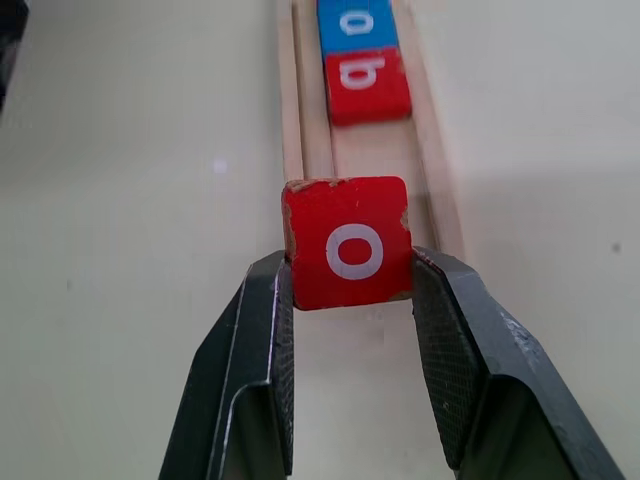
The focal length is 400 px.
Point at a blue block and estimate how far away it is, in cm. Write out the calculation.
Location: (354, 25)
Edge pixels: (319, 29), (393, 18)
Span in the image = √((393 − 319)² + (29 − 18)²) = 75 px
Actual span ≈ 3.3 cm
Distance from the camera = focal length × actual span / span in the image = 400 × 3.3 / 75 = 17.6 cm
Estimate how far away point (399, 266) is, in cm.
9.9
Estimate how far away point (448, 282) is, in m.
0.074
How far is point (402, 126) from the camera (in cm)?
15.5
